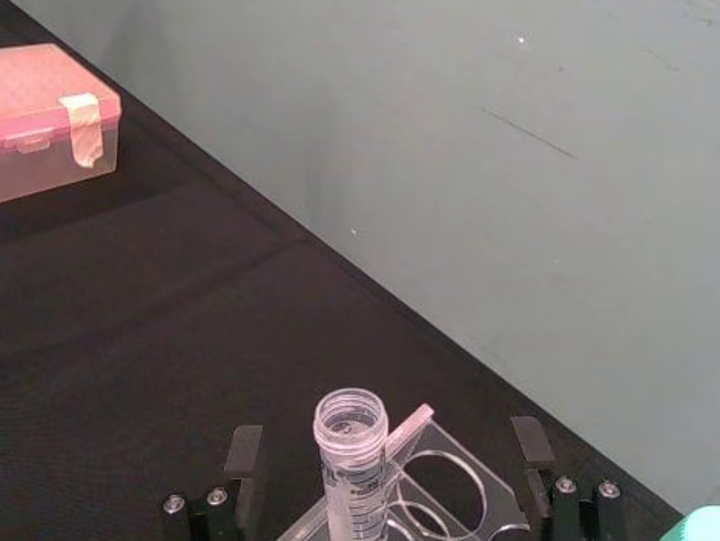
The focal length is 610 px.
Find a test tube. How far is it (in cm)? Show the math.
Location: (350, 414)
Edge pixels: (323, 479), (384, 479)
Span in the image = 384 - 323 = 61 px
True span ≈ 1.5 cm
Depth = focal length * true span / span in the image = 610 * 1.5 / 61 = 15.0 cm
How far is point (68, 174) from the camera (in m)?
0.370
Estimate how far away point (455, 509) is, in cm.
27.5
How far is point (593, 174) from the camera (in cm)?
62.9
